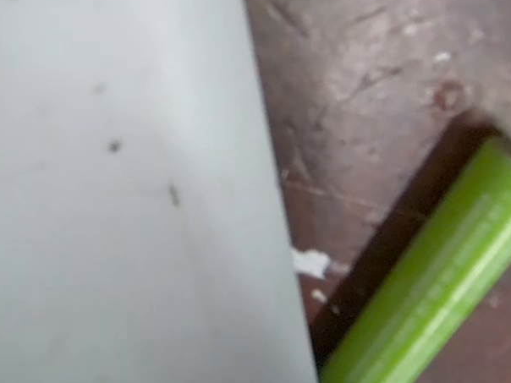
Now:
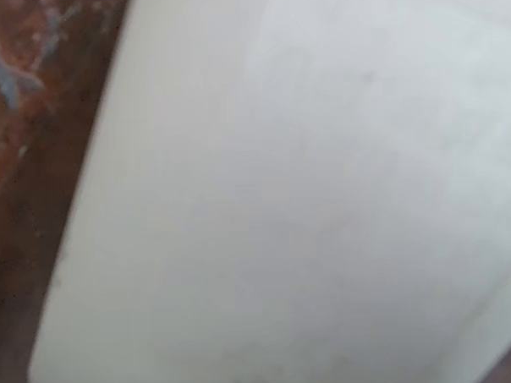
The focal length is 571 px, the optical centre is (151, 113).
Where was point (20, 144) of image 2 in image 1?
out of view
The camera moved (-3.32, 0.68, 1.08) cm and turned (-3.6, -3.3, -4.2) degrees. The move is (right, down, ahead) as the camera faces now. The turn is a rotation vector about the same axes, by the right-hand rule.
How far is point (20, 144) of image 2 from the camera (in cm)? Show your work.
Same point in image 1: out of view, so can't triangulate
Depth by eye ≈ 7.5 cm
